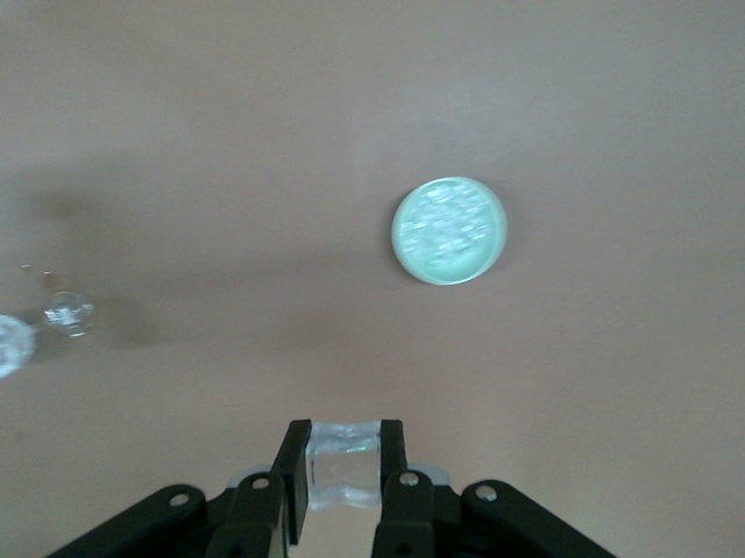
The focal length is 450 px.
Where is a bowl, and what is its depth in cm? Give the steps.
Pixel: (449, 228)
Edges: (391, 231), (506, 231)
Size in pixels = 506 - 391 = 115 px
Physical size ~ 14.5 cm
Distance = focal length * physical size / size in pixels = 450 * 14.5 / 115 = 56.7 cm
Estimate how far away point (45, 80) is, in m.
0.588
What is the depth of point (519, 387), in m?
0.661
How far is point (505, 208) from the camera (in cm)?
60.6
